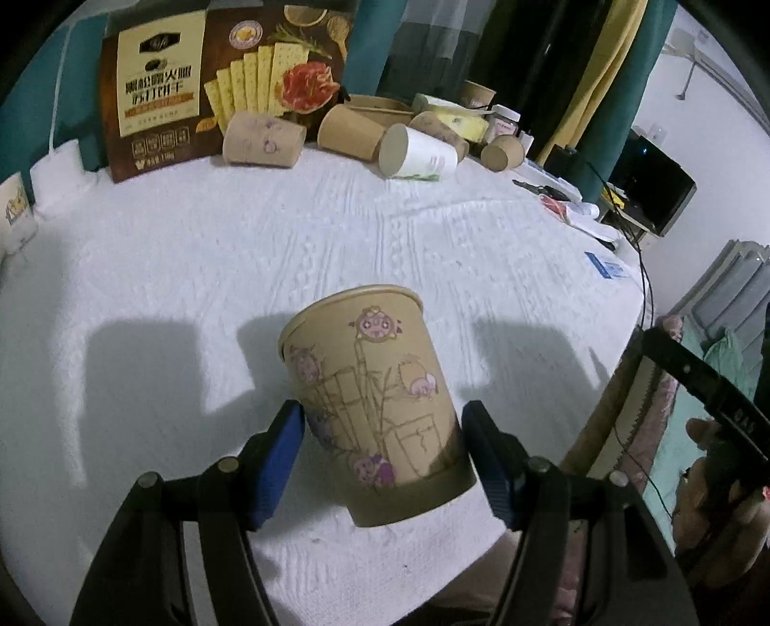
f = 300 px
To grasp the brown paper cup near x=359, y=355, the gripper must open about 5.5 cm.
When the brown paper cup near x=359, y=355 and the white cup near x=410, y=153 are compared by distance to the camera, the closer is the brown paper cup.
